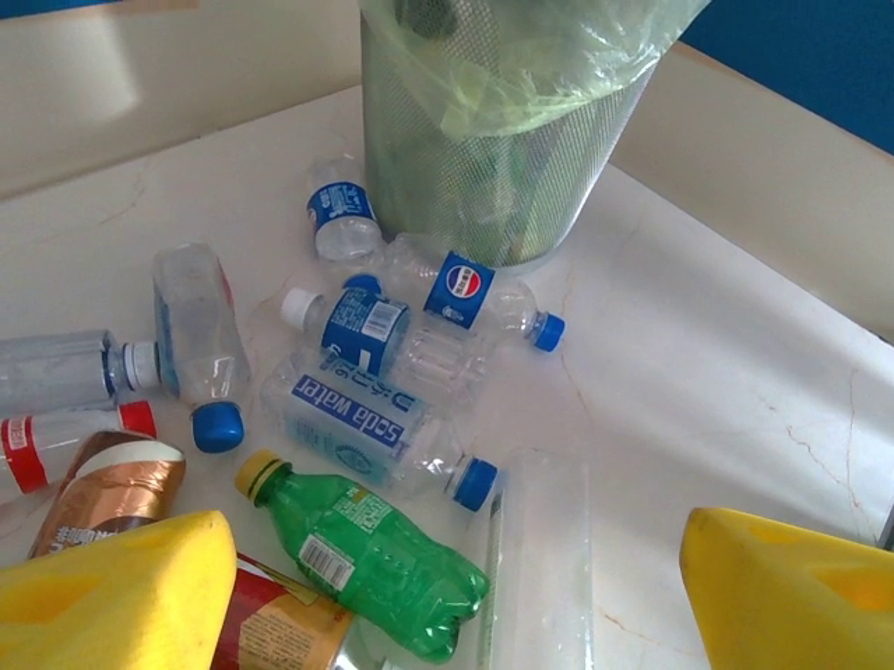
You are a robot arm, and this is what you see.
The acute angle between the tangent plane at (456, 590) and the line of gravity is 79 degrees.
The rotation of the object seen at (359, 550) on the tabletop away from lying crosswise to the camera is 31 degrees.
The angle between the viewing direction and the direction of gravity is 39 degrees.
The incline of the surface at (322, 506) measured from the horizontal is 21 degrees.
